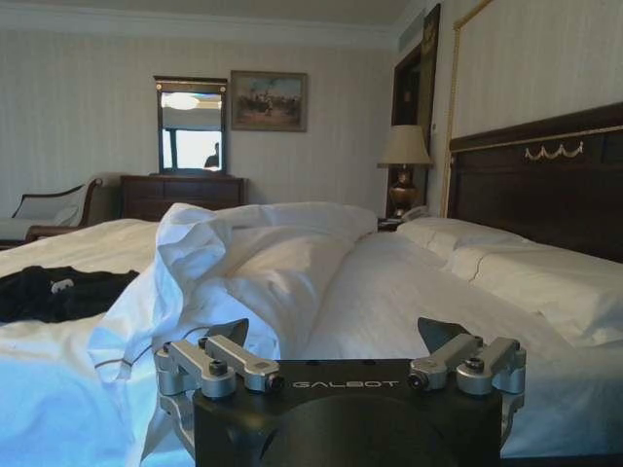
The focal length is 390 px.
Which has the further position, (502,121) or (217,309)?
(502,121)

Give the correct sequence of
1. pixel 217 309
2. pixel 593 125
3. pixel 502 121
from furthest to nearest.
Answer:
1. pixel 502 121
2. pixel 593 125
3. pixel 217 309

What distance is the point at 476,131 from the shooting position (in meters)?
2.33

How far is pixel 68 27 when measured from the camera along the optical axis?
149.70 inches

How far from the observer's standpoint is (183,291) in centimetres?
59.8

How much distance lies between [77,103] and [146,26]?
3.480 feet

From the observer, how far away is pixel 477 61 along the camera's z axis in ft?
7.64

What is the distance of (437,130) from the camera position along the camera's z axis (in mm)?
2924

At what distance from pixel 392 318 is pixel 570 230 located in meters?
1.01

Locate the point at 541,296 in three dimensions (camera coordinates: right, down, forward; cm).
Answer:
(59.8, 15.1, 99.6)

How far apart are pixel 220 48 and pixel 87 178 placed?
1.97m

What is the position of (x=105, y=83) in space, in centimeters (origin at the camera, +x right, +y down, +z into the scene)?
(-212.8, -159.8, 391.5)

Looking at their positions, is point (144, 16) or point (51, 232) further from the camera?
point (144, 16)

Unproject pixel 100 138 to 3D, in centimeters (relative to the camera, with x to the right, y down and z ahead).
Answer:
(-222.2, -104.9, 399.9)

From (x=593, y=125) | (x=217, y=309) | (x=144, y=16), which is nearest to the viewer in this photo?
(x=217, y=309)

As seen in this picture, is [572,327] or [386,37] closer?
[572,327]

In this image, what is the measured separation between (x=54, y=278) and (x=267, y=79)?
11.721 ft

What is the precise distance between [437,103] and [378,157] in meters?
1.34

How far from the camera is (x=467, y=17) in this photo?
8.035 ft

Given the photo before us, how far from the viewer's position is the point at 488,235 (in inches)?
68.27

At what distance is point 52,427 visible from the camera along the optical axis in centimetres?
61.7

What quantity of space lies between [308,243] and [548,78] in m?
1.42

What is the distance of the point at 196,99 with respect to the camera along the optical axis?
13.033 ft
